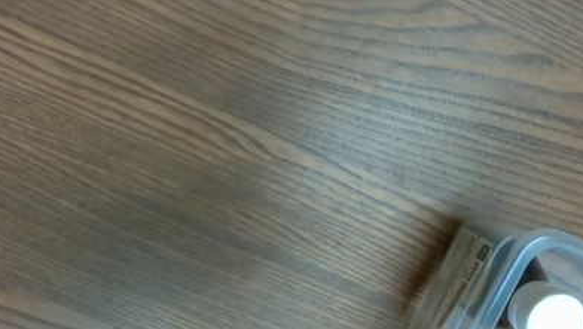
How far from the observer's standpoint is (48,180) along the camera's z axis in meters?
0.312

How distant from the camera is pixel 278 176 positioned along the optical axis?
1.044ft

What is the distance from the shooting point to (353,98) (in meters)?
0.316

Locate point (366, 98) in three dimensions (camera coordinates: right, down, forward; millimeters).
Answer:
(49, -42, 317)

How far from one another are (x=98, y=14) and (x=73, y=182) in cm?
10.6

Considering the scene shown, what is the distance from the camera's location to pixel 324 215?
1.055 feet

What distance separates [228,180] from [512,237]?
0.200 meters

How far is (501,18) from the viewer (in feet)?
1.039

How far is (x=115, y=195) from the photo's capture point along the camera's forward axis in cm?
31.5

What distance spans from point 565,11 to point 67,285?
37.5 cm

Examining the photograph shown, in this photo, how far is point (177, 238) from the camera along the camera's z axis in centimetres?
31.9

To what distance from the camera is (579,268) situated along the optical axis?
1.091 feet

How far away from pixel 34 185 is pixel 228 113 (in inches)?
5.19

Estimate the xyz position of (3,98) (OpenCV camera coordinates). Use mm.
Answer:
(-179, -40, 307)

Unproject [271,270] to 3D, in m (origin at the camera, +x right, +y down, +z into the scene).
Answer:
(-0.013, 0.071, 0.323)

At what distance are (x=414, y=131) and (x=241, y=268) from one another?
5.77 inches

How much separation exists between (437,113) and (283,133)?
10.3cm

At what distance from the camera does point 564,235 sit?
331 millimetres
